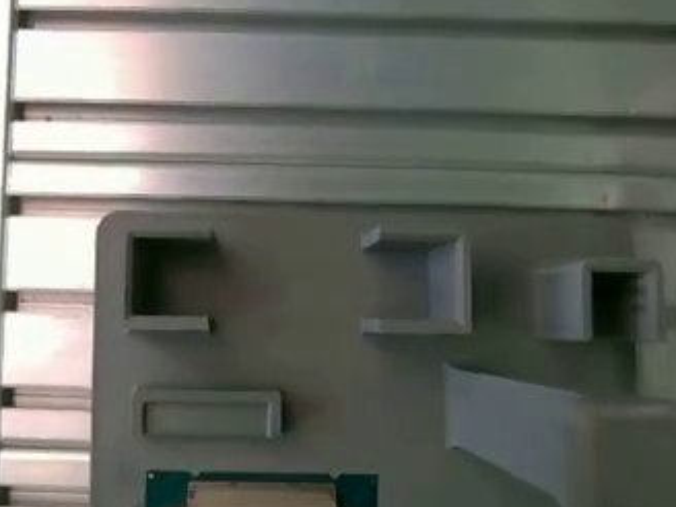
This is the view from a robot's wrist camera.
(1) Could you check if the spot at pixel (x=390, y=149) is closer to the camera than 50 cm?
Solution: Yes
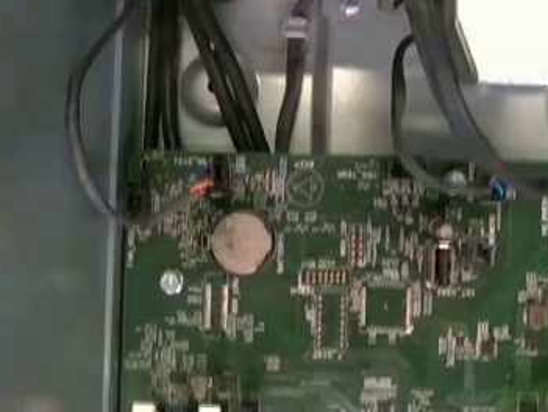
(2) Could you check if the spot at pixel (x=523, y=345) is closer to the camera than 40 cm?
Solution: Yes
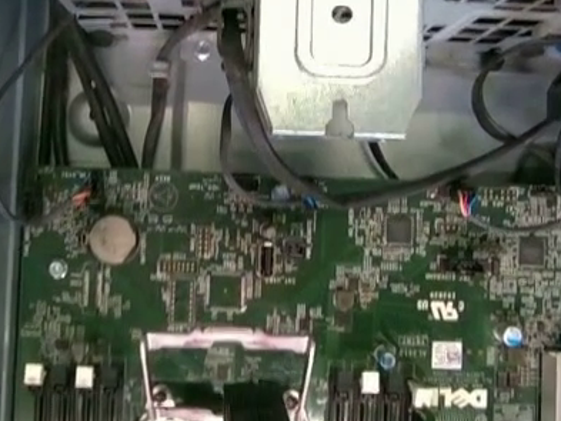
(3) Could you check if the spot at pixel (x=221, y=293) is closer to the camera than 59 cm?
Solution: Yes
